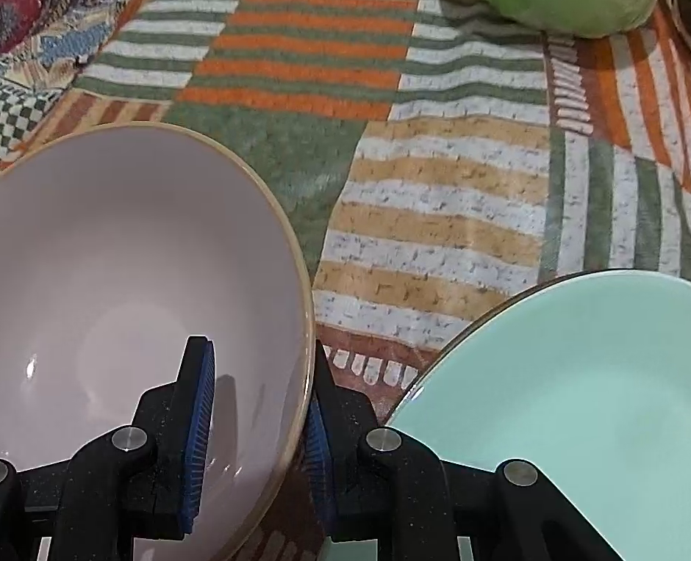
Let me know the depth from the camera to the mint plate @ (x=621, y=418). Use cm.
I'd estimate 13.0 centimetres.
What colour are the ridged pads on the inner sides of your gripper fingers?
Blue
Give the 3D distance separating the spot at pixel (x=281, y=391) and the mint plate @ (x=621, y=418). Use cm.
It comes to 11.6 centimetres.
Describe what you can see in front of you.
My black gripper has its fingers on either side of the rim of a pale pinkish bowl on the left. A mint green dish is on the right, and both rest on a cloth with a patchwork of striped patterns. A green object is partly visible at the top edge.
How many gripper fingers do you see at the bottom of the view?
There are two gripper fingers.
